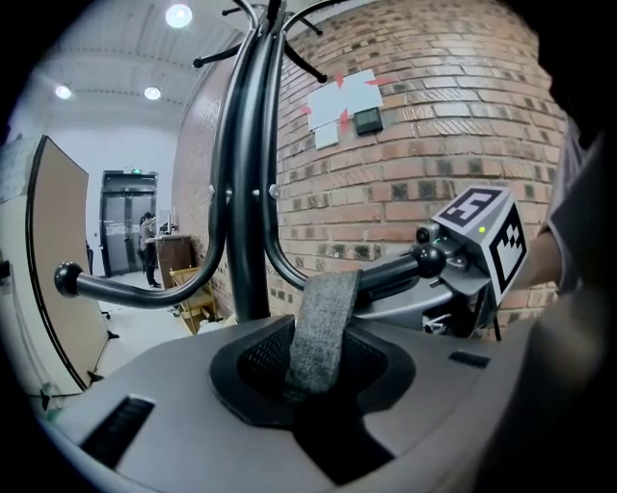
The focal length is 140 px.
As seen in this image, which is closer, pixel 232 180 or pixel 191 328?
pixel 232 180

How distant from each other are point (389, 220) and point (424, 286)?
13.11 inches

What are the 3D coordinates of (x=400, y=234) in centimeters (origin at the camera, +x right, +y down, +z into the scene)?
(25.4, -3.3, 37.3)

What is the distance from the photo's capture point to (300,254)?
586 mm

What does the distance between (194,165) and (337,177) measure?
2.011m

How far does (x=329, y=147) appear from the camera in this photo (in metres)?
0.461

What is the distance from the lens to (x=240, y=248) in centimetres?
10.6

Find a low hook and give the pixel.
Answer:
(389, 273)

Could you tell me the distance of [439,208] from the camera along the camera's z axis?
1.002ft

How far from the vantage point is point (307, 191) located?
1.758 feet

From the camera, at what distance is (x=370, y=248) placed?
42.8 centimetres

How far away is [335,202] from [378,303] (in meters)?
0.422

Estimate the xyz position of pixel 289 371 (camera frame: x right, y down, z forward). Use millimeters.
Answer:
(-15, 87, 82)

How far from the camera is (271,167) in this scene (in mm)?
103

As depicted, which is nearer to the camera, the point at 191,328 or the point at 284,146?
the point at 284,146

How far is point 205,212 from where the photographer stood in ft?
3.872

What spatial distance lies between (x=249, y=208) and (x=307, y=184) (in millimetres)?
478

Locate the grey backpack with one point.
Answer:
(192,414)

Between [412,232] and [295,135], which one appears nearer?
[412,232]
